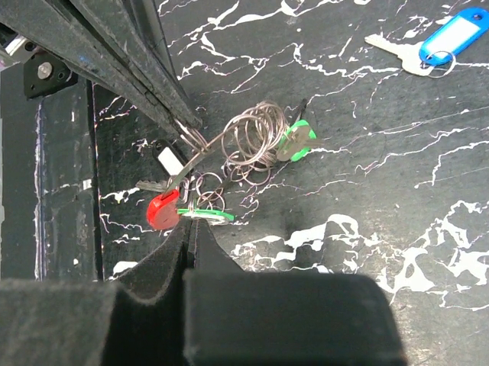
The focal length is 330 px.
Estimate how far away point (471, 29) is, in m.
0.222
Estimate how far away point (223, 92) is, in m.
0.286
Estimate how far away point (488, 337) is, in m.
0.193
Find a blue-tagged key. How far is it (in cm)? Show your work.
Position in the image: (468, 24)
Endpoints: (445, 24), (465, 47)
Apparent size = √((465 − 445)² + (47 − 24)²) = 30 px
Physical size ≈ 2.1 cm
Depth = focal length × physical size ÷ apparent size = 330 × 2.1 ÷ 30 = 23.1 cm
